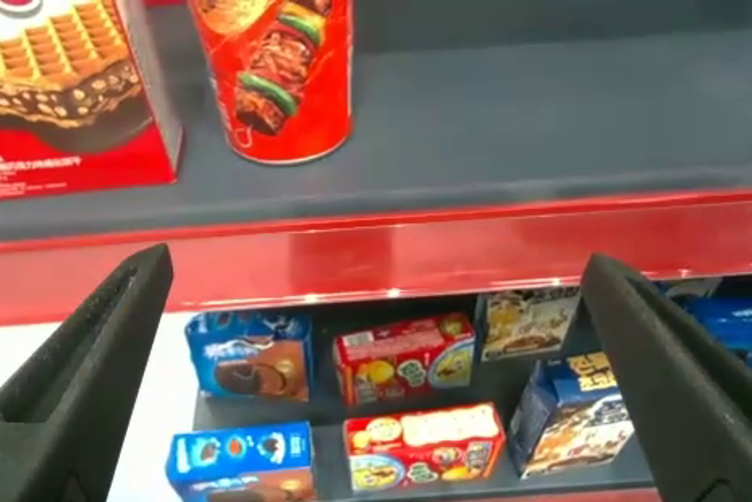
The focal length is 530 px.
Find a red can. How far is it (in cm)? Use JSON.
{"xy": [275, 41], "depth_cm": 22.0}
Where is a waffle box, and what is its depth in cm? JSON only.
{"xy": [34, 80], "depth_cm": 21.2}
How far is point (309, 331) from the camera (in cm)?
60.9
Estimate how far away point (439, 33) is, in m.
0.341
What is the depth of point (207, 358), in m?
0.622
